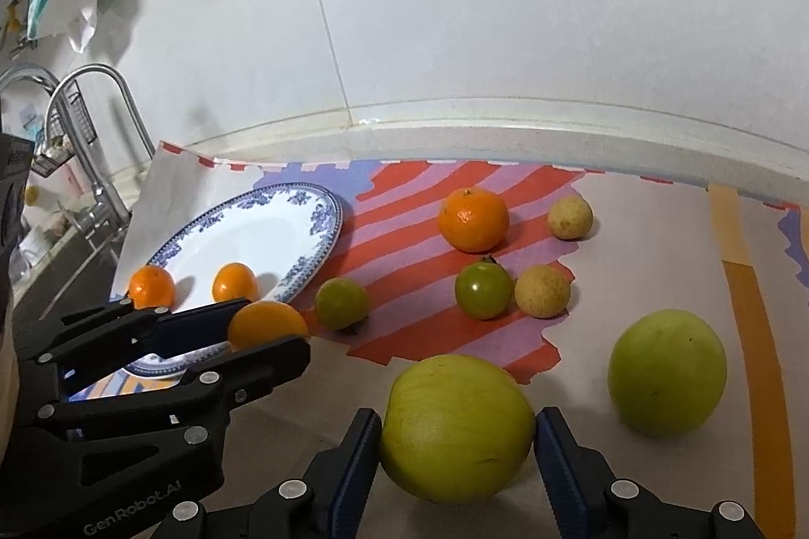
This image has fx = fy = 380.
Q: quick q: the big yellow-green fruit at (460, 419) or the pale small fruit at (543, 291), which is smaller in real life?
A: The pale small fruit
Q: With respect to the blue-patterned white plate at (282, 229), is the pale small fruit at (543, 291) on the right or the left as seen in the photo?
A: Right
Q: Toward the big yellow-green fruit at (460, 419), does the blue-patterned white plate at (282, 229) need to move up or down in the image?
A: Down
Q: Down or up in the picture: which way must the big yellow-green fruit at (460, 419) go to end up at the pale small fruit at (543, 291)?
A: Up
